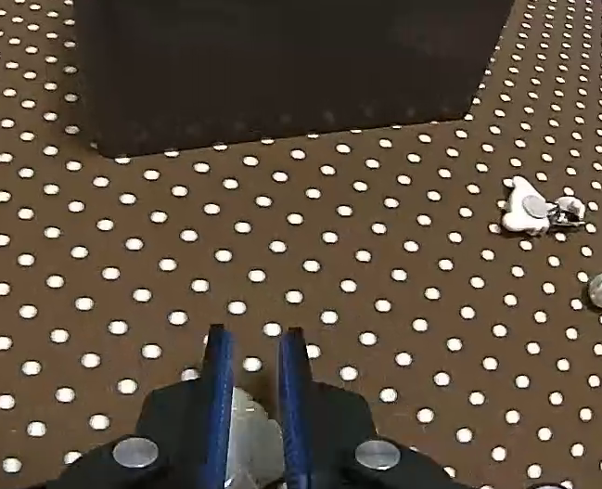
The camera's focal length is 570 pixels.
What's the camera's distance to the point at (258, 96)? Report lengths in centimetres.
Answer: 17.5
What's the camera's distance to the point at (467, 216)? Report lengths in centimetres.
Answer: 18.7
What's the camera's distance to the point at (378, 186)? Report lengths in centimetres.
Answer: 18.8
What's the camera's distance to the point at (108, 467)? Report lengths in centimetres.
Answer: 7.2
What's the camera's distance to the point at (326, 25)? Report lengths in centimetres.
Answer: 15.9
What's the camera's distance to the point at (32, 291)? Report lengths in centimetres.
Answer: 14.8
